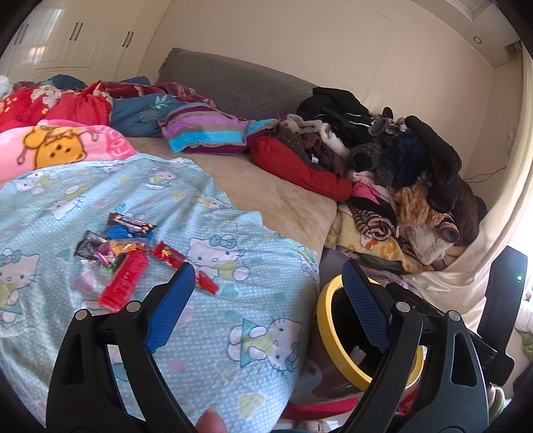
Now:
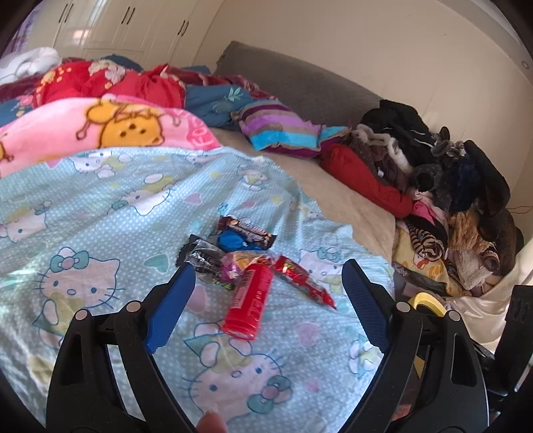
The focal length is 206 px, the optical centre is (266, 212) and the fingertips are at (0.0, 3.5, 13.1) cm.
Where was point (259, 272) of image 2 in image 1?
[130, 256]
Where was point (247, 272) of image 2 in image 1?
[122, 257]
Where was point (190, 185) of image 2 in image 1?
[98, 192]
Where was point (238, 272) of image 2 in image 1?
[115, 257]
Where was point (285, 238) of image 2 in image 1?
[176, 229]
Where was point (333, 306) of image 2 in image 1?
[212, 290]
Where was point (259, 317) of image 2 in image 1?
[126, 294]
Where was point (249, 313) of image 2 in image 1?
[115, 290]
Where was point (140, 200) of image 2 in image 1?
[58, 208]
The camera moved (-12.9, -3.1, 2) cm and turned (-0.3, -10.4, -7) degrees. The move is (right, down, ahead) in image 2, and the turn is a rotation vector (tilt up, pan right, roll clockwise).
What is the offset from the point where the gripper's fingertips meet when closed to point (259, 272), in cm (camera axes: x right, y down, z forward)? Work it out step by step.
Match in image 1: (130, 256)
Lens distortion: too large to triangulate
Depth: about 23.0 cm
Right of the camera: about -0.8 cm
Down from the camera: about 6.9 cm
Offset = (right, down, depth) - fingertips = (-0.8, 6.9, 23.0) - (0.0, 3.5, 13.1) = (-0.8, 3.4, 9.9) cm
If I closed now, would that point be between the fingertips? no
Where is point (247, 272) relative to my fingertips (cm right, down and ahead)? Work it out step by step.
Match in image 1: (122, 257)
Lens distortion: too large to triangulate
Depth: about 22.7 cm
Right of the camera: about -2.1 cm
Down from the camera: about 6.9 cm
Offset = (right, down, depth) - fingertips = (-2.1, 6.9, 22.7) - (0.0, 3.5, 13.1) = (-2.1, 3.4, 9.6) cm
If I closed now, would that point be between the fingertips? no
